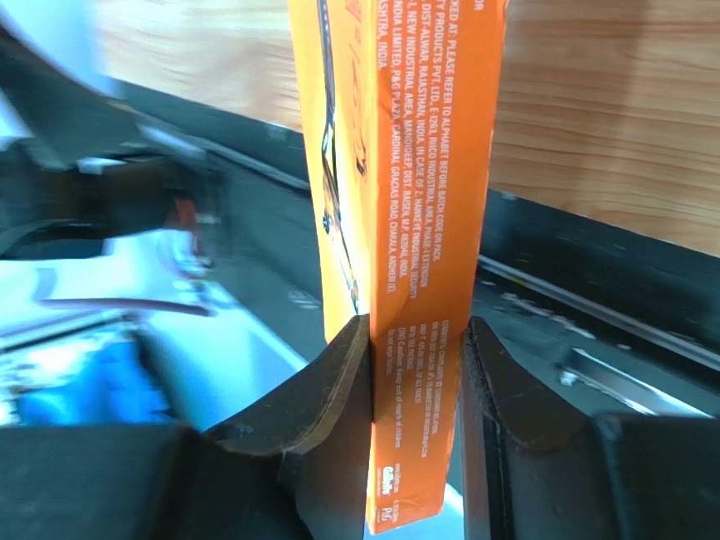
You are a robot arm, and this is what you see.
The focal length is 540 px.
Of the two, the orange box at [414, 160] and the spot at pixel [488, 433], the farther is the orange box at [414, 160].
As the crow flies, the orange box at [414, 160] to the spot at pixel [488, 433] is 5 centimeters.
For the spot at pixel [114, 77] versus the spot at pixel [500, 506], closer to the camera is the spot at pixel [500, 506].
In the real scene, the spot at pixel [448, 114] and the spot at pixel [500, 506] are separated by 7 centimeters, point to point.
How much farther the spot at pixel [678, 90] is than the spot at pixel [440, 109] from the camera: 4 centimeters.
